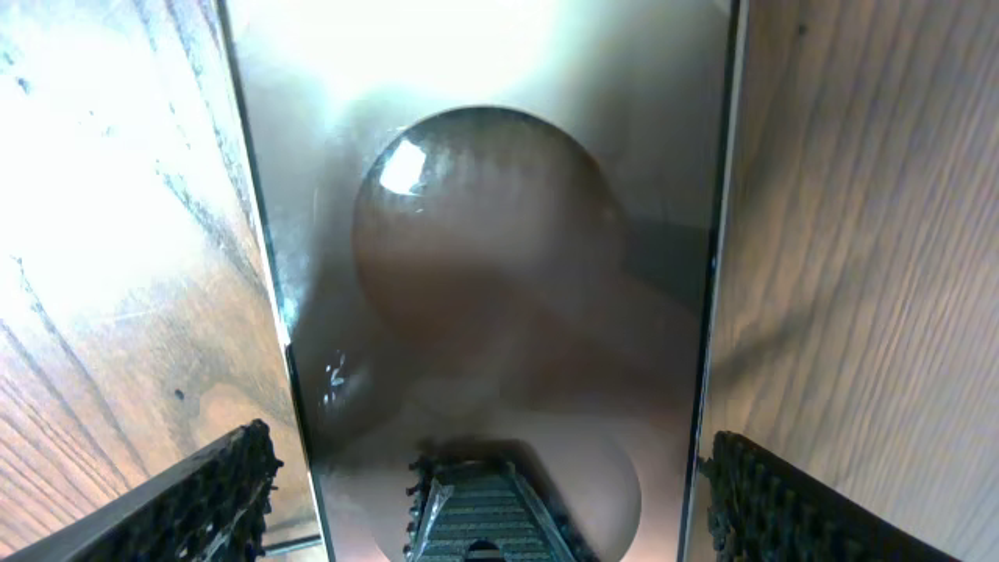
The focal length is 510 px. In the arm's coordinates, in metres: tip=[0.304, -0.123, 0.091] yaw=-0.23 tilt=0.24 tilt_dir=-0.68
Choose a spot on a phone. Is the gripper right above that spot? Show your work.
Phone: pixel (484, 234)
Where the gripper would land: (497, 461)
Error right in the picture ≈ 0.016 m (measured in the arm's xy plane; from this camera angle, the point appears left of the landing spot)
Error up in the picture ≈ -0.004 m
Picture right, in the arm's axes = (cos(yaw), sin(yaw)) = (cos(-0.23), sin(-0.23)) = (0.974, -0.228)
Picture up, in the arm's axes = (-sin(yaw), cos(yaw)) = (0.228, 0.974)
Move = error right · picture right + error up · picture up = 0.016 · (0.974, -0.228) + (-0.004) · (0.228, 0.974) = (0.015, -0.008) m
Target = tip + move = (0.304, -0.123) + (0.015, -0.008) = (0.319, -0.131) m
Distance to move = √(0.015² + (-0.008)²) = 0.017 m
Lined up (within 0.02 m)? 0.017 < 0.02, so yes
